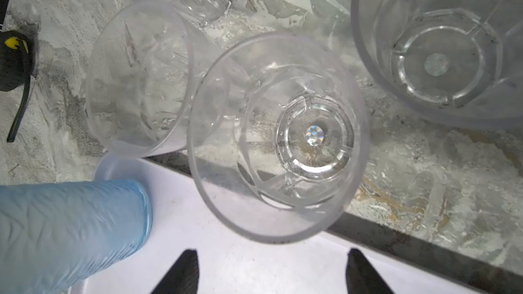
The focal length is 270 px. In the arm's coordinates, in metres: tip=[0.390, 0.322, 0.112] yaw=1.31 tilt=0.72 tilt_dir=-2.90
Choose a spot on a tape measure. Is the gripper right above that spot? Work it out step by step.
Tape measure: pixel (2, 63)
Where the gripper would land: (286, 255)
Gap right in the picture ≈ -0.395 m
Gap up in the picture ≈ 0.141 m
Picture right, in the arm's axes = (cos(yaw), sin(yaw)) = (cos(1.31), sin(1.31)) = (0.258, 0.966)
Picture up, in the arm's axes = (-sin(yaw), cos(yaw)) = (-0.966, 0.258)
Move = gap right × picture right + gap up × picture up = -0.395 × (0.258, 0.966) + 0.141 × (-0.966, 0.258) = (-0.238, -0.345) m
Target = tip + move = (0.390, 0.322) + (-0.238, -0.345) = (0.152, -0.023) m
Length of the move = √((-0.238)² + (-0.345)²) = 0.419 m
Lined up (within 0.02 m)? 0.419 ≥ 0.02, so no
